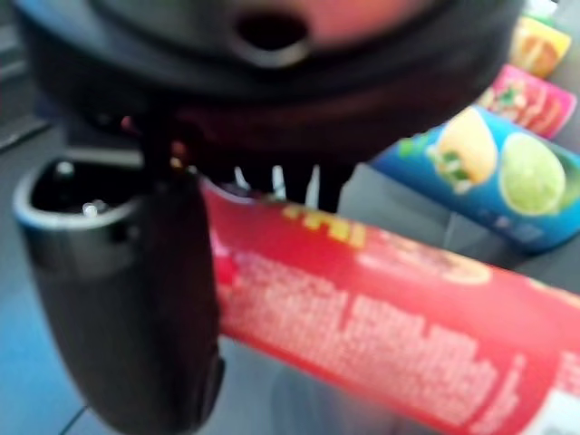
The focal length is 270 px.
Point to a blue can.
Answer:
(489, 176)

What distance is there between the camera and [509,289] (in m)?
0.089

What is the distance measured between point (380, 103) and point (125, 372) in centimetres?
8.2

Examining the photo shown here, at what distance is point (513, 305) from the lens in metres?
0.085

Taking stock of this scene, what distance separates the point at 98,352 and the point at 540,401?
11.7 centimetres

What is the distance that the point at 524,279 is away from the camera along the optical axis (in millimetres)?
95

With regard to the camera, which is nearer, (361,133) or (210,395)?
(361,133)

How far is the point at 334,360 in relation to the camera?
0.088m

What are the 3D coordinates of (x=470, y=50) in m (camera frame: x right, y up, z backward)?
(0.034, 0.033, -0.051)

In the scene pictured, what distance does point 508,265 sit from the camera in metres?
0.201

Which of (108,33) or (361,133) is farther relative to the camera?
(361,133)

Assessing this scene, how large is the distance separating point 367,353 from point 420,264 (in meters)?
0.033

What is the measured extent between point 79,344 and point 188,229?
3.4cm

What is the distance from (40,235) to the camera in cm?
5.0

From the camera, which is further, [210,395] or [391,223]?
[391,223]

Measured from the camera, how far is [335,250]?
88 millimetres

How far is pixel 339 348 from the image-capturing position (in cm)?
8.8

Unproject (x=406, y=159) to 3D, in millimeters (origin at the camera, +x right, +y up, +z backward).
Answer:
(78, 45, -183)
